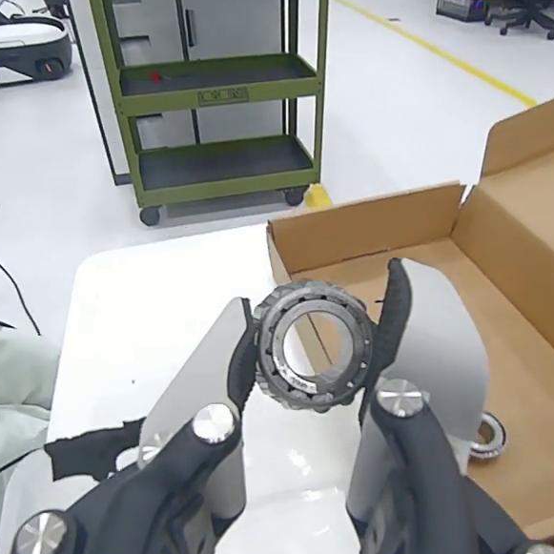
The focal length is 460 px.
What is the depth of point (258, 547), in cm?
28.4
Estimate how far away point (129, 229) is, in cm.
163.2
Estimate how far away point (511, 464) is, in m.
0.307
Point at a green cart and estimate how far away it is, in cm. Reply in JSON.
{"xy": [212, 170], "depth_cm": 162.5}
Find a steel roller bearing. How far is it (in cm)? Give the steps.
Pixel: (292, 302)
Endpoints: (311, 280), (318, 411)
Span in pixels = √((318 - 311)² + (411 - 280)²) = 131 px
Real span ≈ 3.4 cm
Depth = focal length × real span / span in pixels = 460 × 3.4 / 131 = 11.9 cm
